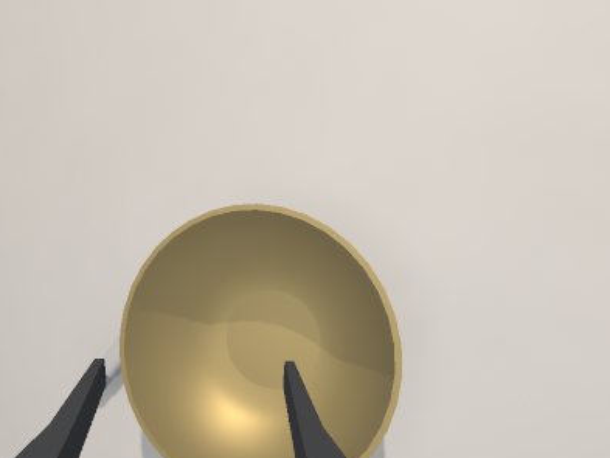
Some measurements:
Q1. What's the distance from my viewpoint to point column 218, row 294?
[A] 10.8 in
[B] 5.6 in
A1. A

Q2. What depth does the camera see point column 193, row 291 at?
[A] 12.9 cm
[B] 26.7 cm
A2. B

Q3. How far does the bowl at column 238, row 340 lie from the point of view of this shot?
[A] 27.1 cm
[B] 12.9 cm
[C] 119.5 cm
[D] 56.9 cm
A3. A

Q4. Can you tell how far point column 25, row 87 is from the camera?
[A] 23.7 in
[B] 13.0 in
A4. B

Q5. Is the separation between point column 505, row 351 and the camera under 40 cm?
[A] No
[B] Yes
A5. B

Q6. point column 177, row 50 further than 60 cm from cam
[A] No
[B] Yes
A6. A

